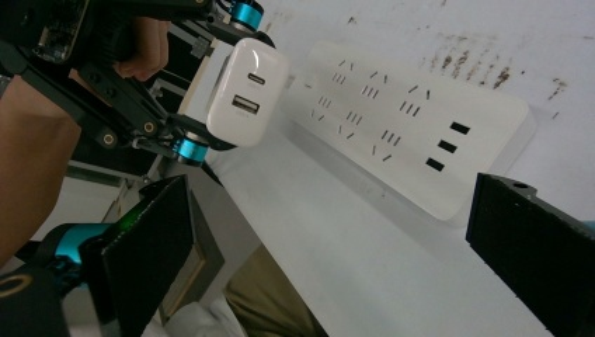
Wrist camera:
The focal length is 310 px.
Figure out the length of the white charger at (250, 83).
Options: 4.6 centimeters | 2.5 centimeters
4.6 centimeters
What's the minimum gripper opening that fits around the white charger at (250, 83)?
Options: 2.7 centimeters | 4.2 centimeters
2.7 centimeters
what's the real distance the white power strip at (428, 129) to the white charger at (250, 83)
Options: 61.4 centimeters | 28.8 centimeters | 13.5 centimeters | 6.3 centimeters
13.5 centimeters
